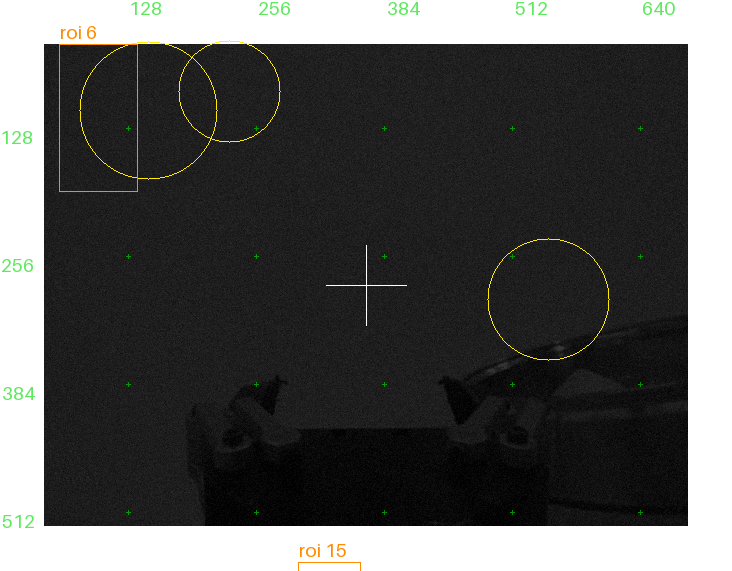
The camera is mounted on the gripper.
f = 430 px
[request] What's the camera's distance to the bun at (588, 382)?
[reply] 0.429 m.
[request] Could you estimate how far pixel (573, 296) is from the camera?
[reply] 0.691 m.
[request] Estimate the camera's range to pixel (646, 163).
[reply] 0.717 m.
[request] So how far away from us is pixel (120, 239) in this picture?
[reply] 0.593 m.
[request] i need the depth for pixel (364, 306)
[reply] 0.643 m.
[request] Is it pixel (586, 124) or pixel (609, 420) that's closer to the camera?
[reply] Pixel (609, 420).
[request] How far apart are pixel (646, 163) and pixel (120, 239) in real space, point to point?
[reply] 0.820 m.
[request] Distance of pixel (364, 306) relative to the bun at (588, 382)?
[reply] 0.312 m.
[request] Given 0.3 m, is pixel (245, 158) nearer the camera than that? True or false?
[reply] False.
